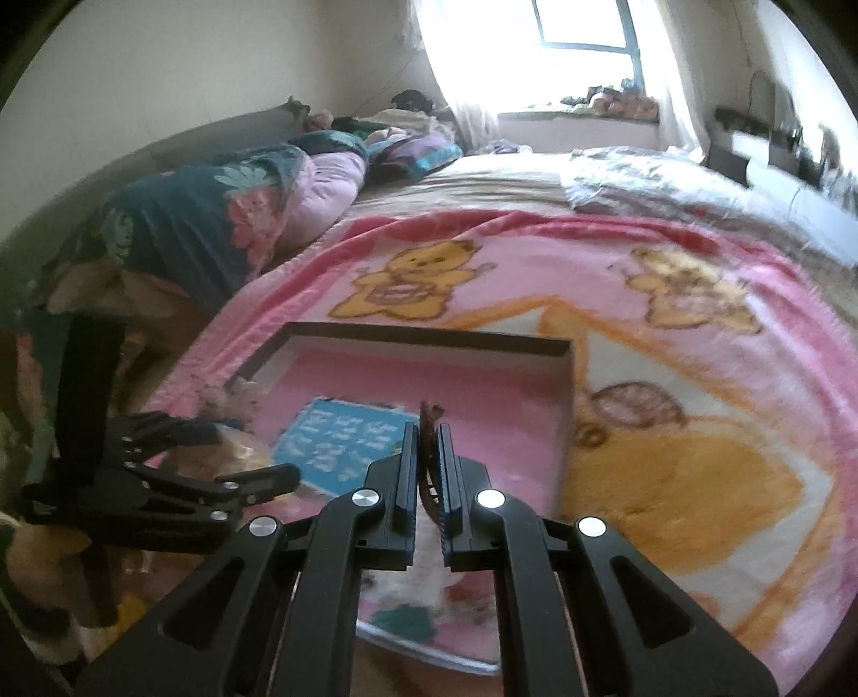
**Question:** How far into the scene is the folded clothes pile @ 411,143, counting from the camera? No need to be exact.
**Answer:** roughly 113 cm

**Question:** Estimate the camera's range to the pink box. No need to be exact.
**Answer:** roughly 25 cm

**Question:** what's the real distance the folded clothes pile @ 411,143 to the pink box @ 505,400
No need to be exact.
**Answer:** roughly 124 cm

